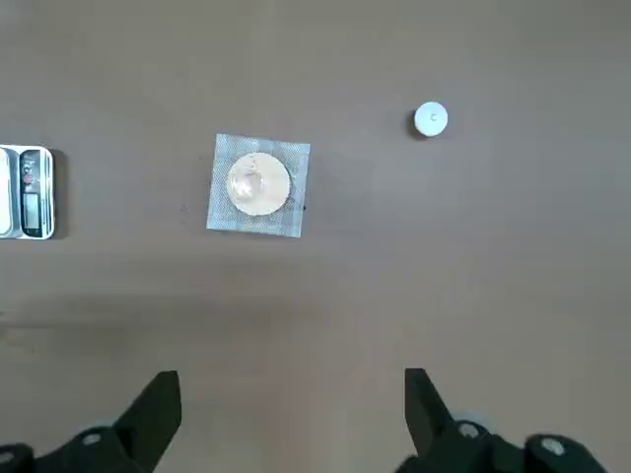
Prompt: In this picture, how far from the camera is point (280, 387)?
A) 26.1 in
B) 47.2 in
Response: A

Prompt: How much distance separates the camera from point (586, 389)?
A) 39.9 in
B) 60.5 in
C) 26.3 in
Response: C

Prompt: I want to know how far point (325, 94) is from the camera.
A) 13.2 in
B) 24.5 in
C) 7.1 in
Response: B

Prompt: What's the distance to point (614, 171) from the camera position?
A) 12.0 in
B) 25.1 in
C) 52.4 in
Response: B

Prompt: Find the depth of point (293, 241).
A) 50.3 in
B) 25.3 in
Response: B

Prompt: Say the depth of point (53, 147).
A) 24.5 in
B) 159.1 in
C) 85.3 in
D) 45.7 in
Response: A

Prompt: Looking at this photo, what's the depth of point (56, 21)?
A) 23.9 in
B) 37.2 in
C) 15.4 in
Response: A

